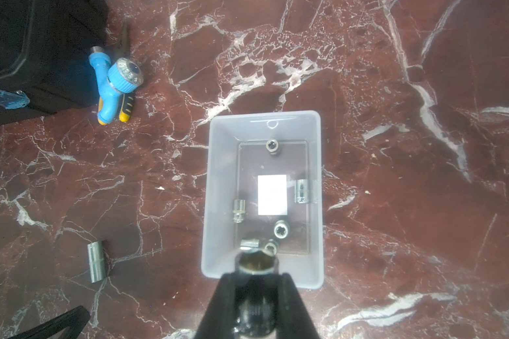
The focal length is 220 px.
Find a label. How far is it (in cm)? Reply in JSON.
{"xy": [272, 194], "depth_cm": 27.2}
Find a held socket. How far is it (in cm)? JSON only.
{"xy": [258, 264], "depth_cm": 8.2}
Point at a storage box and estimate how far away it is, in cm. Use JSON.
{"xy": [219, 203], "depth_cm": 23.7}
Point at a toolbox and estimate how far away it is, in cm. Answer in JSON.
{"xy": [13, 33], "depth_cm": 24.2}
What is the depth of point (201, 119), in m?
0.313
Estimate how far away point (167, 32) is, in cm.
35.2
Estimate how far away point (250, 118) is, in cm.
22.0
